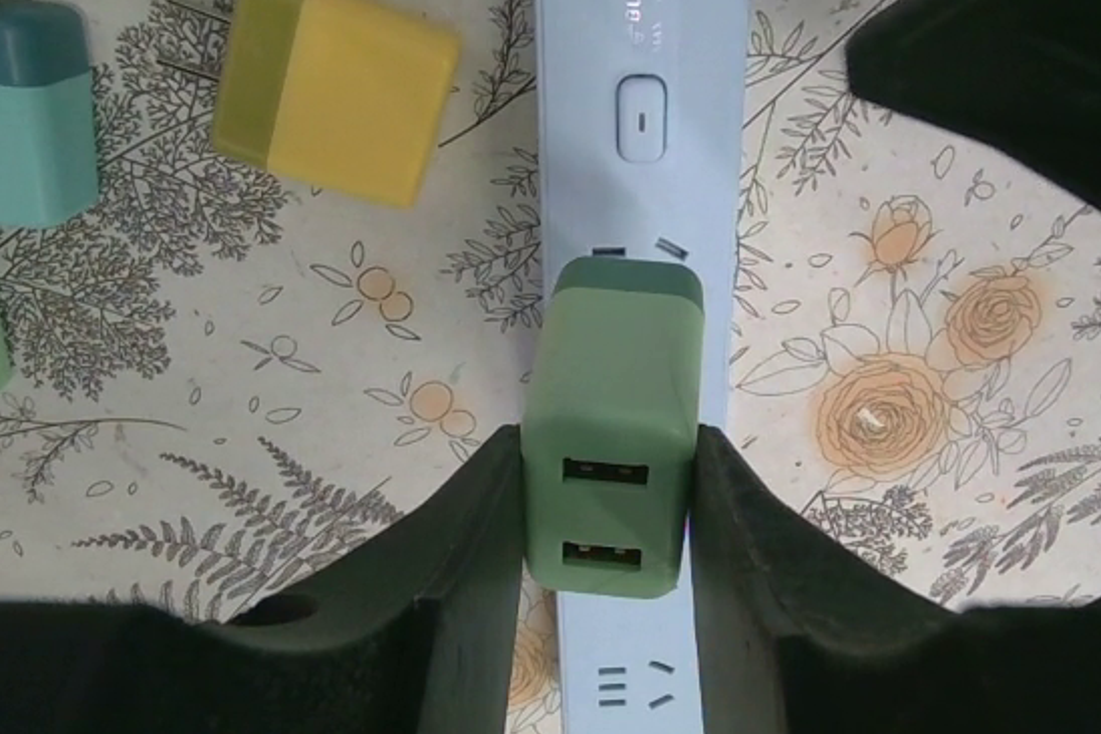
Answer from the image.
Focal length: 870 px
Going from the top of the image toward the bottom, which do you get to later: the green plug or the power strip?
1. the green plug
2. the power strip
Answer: 1
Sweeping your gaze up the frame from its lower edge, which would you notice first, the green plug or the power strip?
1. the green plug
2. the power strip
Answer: 1
